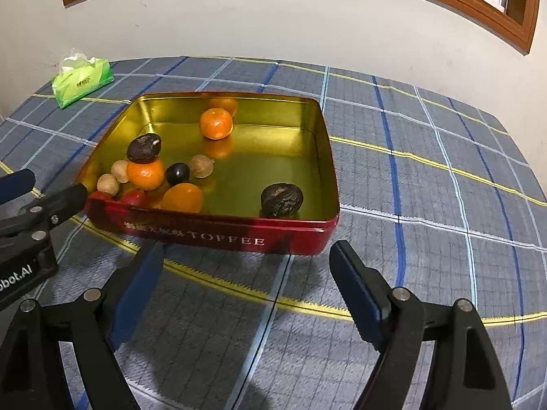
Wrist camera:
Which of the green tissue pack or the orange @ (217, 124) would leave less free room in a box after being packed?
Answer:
The green tissue pack
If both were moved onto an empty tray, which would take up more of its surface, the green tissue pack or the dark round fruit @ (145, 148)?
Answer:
The green tissue pack
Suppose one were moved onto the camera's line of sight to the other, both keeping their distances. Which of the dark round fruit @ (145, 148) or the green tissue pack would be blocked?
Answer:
The green tissue pack
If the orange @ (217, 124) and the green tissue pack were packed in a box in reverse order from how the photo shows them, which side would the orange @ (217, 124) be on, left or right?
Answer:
Left
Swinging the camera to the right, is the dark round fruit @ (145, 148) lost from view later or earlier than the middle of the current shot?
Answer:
Earlier
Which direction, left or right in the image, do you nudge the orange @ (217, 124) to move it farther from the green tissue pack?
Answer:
Right
